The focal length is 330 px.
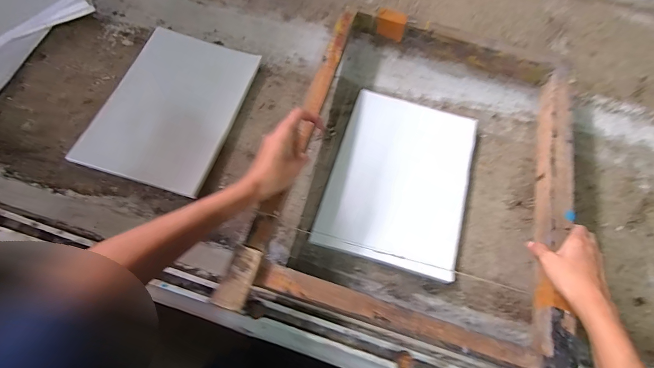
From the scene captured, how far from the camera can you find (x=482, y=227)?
493 millimetres

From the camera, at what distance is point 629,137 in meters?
0.562

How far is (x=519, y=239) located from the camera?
491 mm

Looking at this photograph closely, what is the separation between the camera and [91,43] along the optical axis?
0.580m

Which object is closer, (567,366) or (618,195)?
(567,366)

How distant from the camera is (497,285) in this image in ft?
1.532

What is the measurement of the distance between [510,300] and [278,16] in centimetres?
61.8

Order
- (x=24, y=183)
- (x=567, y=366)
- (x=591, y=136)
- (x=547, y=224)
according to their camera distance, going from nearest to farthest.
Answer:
(x=567, y=366) < (x=547, y=224) < (x=24, y=183) < (x=591, y=136)

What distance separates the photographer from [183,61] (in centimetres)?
54.1

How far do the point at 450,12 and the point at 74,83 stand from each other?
2.294ft

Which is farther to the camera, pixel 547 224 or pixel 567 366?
pixel 547 224

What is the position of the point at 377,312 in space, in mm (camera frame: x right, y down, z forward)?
(57, 146, 373)

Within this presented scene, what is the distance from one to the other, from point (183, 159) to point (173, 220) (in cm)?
18.9

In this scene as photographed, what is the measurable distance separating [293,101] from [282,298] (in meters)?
0.321

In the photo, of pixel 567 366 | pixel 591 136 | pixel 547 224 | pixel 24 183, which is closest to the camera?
pixel 567 366

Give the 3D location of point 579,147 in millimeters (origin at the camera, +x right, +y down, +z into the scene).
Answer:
(430, -62, 556)

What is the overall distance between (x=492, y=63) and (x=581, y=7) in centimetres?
28.1

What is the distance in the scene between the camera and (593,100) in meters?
0.589

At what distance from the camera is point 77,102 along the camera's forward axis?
535 mm

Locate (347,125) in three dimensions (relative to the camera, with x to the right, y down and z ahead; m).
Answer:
(0.034, -0.096, 0.537)

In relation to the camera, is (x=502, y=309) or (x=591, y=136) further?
(x=591, y=136)

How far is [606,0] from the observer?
2.205 feet

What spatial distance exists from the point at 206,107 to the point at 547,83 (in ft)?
1.881
